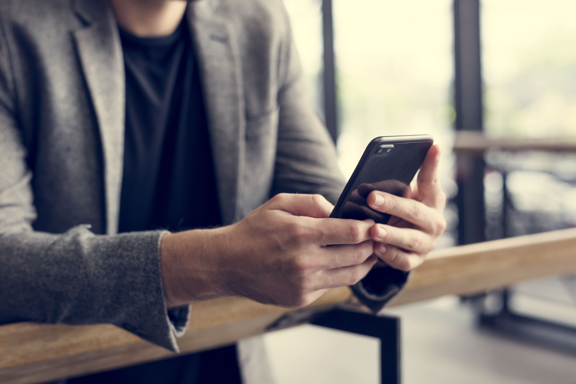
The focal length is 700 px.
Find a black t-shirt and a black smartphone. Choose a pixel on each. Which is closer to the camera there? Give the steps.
Black t-shirt: pixel (165, 138), depth: about 109.7 cm
Black smartphone: pixel (382, 174), depth: about 73.0 cm
Compare the depths: 73.0 < 109.7
Answer: black smartphone
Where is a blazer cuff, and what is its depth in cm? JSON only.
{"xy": [155, 303], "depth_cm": 75.1}
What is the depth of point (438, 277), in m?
0.877
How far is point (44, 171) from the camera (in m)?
0.966
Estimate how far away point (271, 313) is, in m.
0.783
